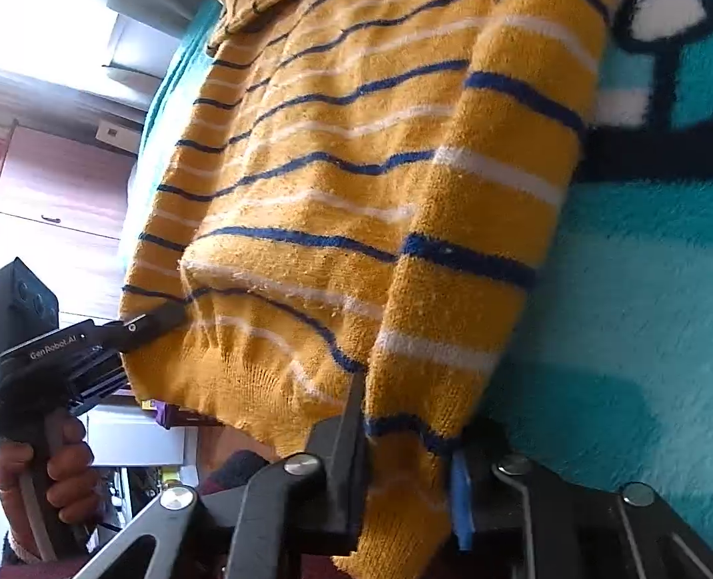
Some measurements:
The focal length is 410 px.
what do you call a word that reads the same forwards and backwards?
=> it's called a palindrome.
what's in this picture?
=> a striped knit garment is being held by hand-held grippers over a soft, fuzzy cover in a room.
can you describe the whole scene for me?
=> a mustard yellow knit with navy and pale stripes is spread on a teal patterned fabric, with black grippers holding its lower edge. a hand is holding the gripper on the left. behind it there's a room with pale wooden cabinet doors and some bright light at the top left.
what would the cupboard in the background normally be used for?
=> it's for storing things like clothes or household items.
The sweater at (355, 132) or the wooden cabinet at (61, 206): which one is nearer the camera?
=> sweater
